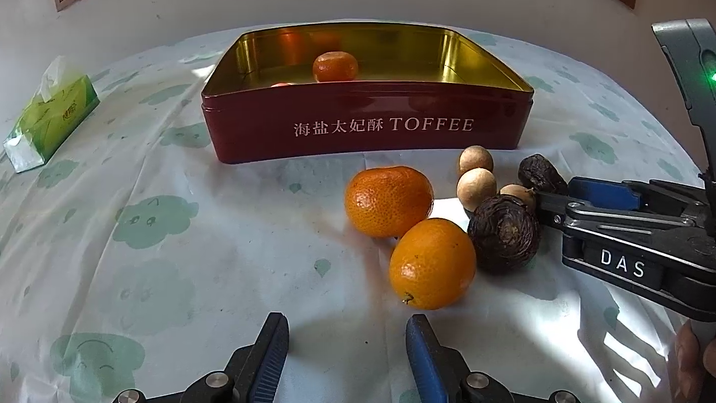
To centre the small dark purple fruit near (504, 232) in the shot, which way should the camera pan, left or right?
right
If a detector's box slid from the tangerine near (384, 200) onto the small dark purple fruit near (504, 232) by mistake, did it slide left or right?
right
